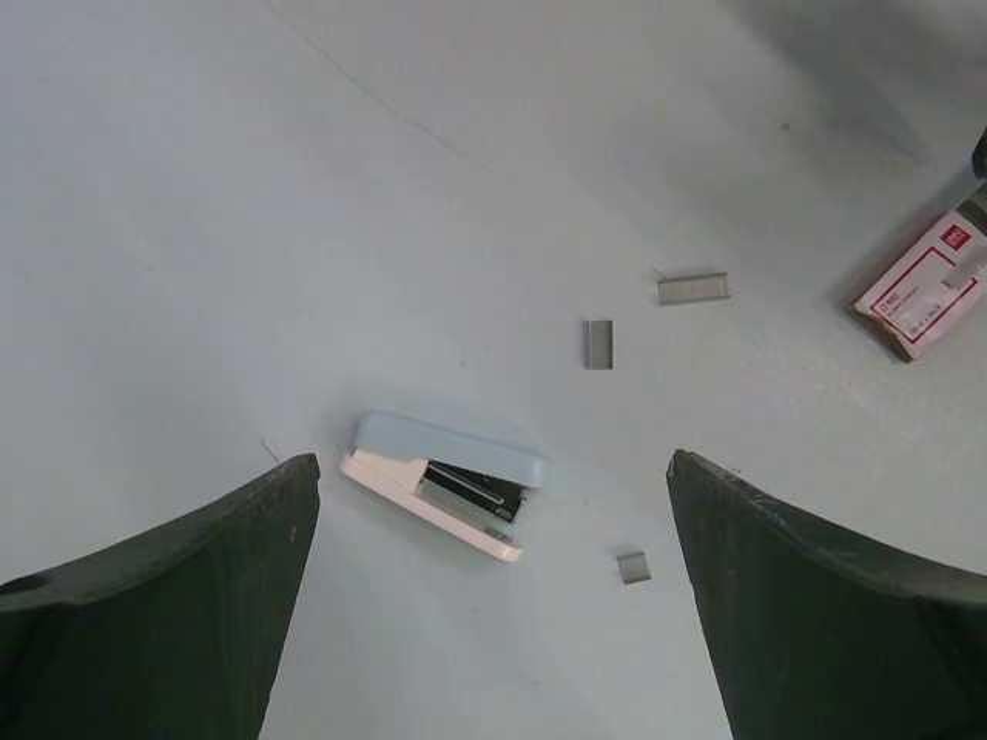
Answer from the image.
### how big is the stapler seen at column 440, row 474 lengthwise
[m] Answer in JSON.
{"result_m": 0.090}

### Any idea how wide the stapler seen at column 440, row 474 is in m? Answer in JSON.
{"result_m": 0.047}

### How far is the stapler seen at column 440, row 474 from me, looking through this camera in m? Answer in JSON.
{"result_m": 0.303}

